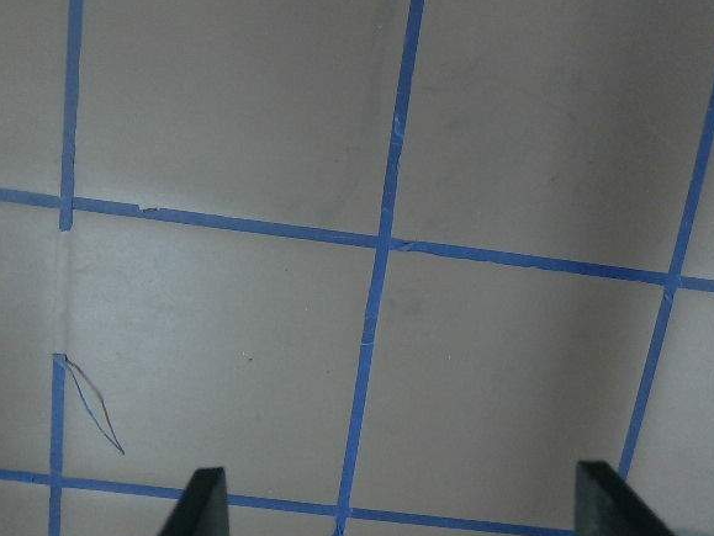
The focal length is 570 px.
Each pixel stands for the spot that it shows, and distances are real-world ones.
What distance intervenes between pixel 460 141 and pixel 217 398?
0.935 ft

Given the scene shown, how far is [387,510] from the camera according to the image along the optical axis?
50.0cm

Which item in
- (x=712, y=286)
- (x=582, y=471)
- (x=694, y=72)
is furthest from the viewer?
(x=712, y=286)

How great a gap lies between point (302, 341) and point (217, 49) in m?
0.23

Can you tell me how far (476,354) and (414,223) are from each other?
121 mm

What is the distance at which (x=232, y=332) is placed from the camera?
0.46 metres

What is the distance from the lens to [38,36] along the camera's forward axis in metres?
0.41

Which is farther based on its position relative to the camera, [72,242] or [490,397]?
[490,397]

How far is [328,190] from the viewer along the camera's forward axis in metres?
0.44

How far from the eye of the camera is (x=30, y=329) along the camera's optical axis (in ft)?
1.50

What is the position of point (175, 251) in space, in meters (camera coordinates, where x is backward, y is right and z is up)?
(-0.449, -0.142, 0.013)

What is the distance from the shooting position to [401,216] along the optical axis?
449 millimetres

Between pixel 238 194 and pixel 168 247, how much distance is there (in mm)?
70

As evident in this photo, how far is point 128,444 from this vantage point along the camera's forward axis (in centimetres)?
48.1

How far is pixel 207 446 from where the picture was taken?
1.586 ft

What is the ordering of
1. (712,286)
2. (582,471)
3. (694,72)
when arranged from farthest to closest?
(712,286) → (694,72) → (582,471)

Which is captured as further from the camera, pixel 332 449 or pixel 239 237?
pixel 332 449

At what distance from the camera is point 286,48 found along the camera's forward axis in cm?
42.1

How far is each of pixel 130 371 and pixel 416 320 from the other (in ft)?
0.78

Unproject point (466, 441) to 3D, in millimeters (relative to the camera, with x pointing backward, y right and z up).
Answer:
(-489, 94, -148)

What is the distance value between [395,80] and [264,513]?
14.81 inches

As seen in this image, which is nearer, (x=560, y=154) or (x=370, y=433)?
(x=560, y=154)

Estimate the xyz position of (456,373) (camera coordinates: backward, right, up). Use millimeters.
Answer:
(-477, 83, -88)
